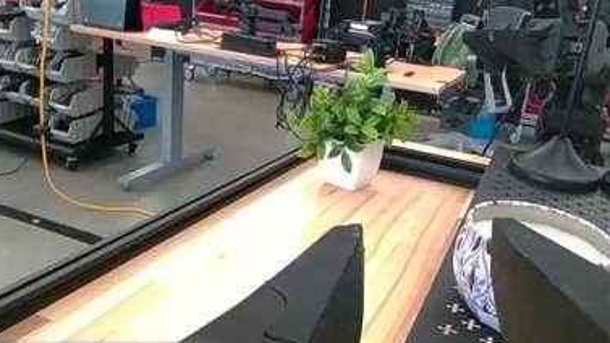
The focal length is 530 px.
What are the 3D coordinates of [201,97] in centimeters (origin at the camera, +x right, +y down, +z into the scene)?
(-90.1, -66.2, 484.4)

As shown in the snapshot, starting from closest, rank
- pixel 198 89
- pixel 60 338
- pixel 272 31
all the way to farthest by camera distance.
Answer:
pixel 60 338 < pixel 272 31 < pixel 198 89

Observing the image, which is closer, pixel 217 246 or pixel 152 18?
pixel 217 246

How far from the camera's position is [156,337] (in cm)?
40.2

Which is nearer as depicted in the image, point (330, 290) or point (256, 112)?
point (330, 290)

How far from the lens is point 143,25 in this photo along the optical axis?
2.689 metres

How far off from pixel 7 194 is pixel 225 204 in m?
2.465

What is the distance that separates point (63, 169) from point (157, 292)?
2872 millimetres

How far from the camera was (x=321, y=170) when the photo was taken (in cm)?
71.7

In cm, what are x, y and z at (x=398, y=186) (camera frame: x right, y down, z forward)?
(13.5, 2.2, 73.7)

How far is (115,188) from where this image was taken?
289.8cm

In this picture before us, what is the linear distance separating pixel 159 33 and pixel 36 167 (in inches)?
42.32

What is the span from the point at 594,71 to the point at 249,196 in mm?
425

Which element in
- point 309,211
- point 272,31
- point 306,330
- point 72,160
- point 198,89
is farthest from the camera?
point 198,89

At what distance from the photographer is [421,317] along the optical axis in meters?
0.201

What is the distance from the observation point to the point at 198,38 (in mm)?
2583

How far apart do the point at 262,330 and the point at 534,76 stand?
54.9 cm

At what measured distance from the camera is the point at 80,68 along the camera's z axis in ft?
9.910

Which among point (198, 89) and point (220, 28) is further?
point (198, 89)

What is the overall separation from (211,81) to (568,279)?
556.0 centimetres

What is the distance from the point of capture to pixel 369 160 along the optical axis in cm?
68.6

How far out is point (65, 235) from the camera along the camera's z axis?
2.378m

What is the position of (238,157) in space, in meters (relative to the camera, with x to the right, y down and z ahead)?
(-0.415, -0.093, 3.511)
